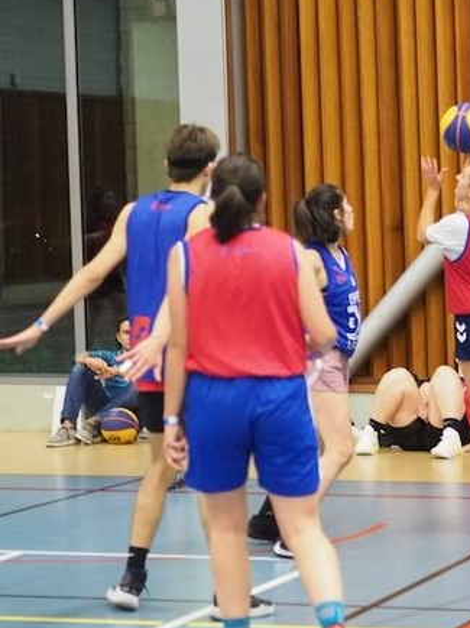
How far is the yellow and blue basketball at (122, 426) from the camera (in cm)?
1305.5
